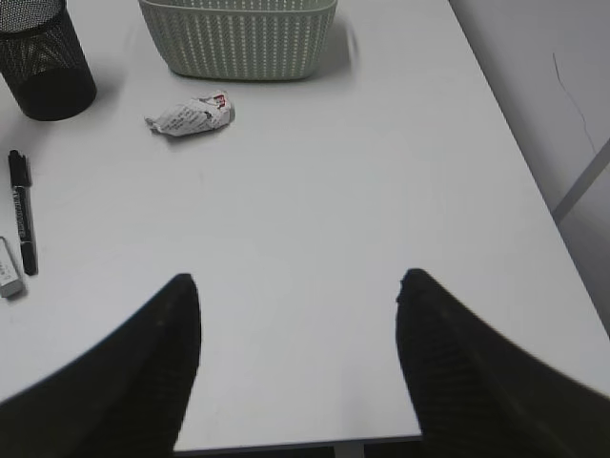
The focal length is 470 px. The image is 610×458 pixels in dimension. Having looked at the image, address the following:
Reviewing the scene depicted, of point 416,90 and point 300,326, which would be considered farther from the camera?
point 416,90

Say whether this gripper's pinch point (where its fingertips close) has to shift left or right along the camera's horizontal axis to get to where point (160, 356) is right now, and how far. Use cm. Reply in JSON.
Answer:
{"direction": "left", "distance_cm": 2.7}

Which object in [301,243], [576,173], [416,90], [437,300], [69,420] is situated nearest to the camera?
[69,420]

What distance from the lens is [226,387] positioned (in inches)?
12.50

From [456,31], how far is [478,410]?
1.953ft

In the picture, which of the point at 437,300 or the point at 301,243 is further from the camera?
the point at 301,243

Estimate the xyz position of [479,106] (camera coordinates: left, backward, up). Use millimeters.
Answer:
(-185, -504, 113)

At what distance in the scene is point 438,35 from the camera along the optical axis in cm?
58.2

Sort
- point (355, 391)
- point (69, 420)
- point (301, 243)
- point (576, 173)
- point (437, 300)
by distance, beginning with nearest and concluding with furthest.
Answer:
point (69, 420)
point (437, 300)
point (355, 391)
point (301, 243)
point (576, 173)

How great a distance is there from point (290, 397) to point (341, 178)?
20.0 cm

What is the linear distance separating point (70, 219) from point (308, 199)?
7.93 inches

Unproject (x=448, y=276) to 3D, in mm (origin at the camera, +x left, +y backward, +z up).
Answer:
(-114, -376, -51)

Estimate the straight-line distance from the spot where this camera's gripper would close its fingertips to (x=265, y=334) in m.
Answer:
0.230

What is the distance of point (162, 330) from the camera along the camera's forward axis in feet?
0.295

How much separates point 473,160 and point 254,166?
21.1cm

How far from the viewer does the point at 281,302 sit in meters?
0.356

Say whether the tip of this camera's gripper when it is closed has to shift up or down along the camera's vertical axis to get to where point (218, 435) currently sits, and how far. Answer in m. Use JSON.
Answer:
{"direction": "down", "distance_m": 0.117}

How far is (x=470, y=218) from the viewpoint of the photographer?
0.412 meters

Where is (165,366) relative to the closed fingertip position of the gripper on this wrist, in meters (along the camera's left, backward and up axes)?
(0.026, 0.029, -0.005)

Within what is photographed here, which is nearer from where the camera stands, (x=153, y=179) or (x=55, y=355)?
(x=55, y=355)

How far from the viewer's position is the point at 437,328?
9.4 cm

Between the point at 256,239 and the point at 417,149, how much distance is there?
187 mm

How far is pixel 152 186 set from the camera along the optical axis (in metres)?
0.419

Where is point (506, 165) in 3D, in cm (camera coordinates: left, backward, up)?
(-19.2, -45.3, 4.5)

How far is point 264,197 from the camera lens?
0.417 metres

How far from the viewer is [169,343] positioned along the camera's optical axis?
3.68 inches
